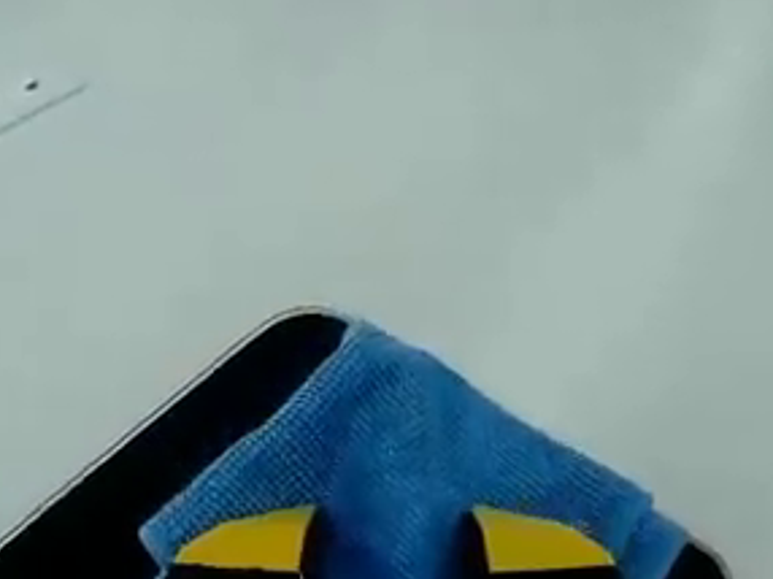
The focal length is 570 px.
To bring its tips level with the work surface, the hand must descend 23 millimetres.
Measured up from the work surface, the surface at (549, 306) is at 0 millimetres.
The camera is 147 millimetres above the work surface.
